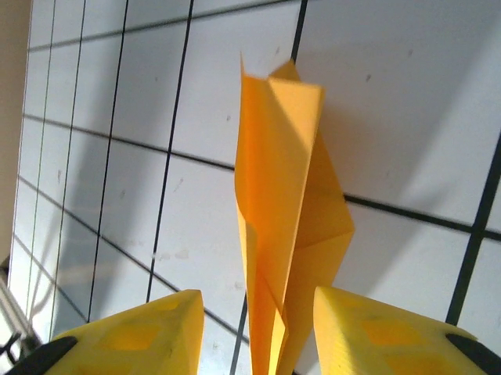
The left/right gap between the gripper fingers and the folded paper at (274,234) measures nine millimetres right.
